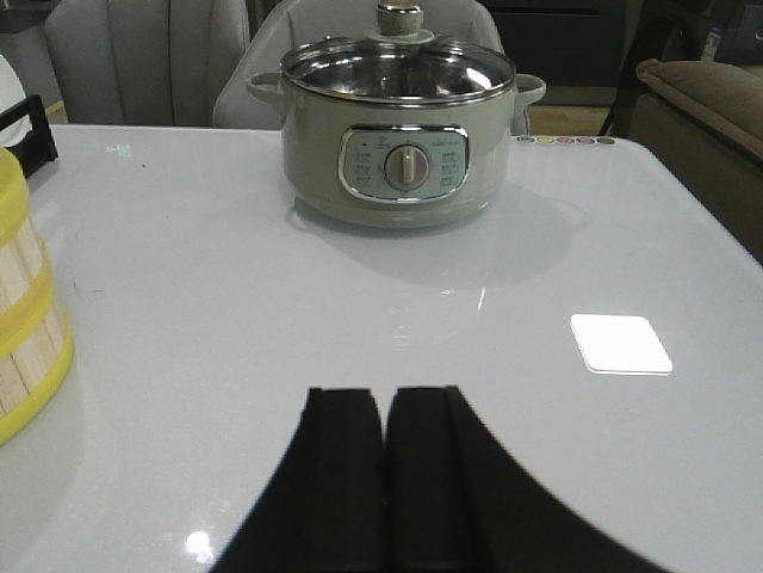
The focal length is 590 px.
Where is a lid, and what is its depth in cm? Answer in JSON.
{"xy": [417, 68], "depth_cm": 58.2}
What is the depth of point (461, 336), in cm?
46.6
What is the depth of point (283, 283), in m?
0.530
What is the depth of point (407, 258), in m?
0.569
